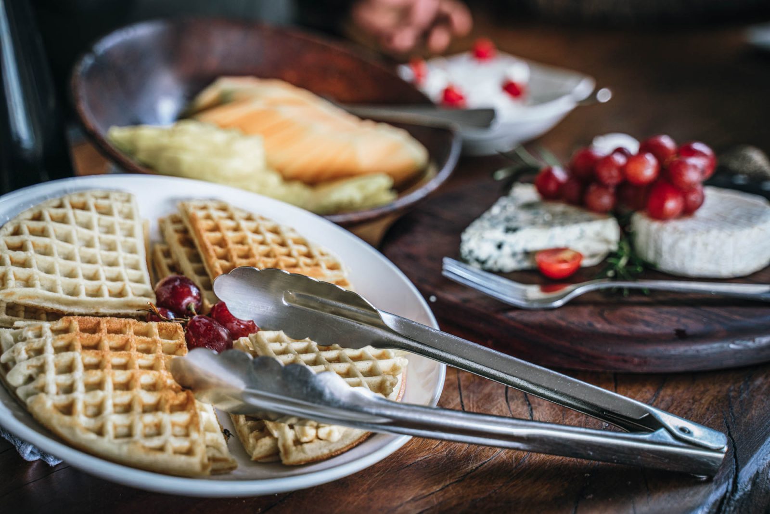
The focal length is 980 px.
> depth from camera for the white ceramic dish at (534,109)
About 72.0 centimeters
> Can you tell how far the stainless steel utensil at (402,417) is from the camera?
About 37.6 centimeters
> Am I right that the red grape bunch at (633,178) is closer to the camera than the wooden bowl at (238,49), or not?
Yes
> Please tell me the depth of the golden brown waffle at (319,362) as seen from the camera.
About 43.1 centimeters
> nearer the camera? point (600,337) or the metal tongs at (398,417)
The metal tongs at (398,417)
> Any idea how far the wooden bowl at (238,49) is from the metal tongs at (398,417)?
About 41.6 centimeters
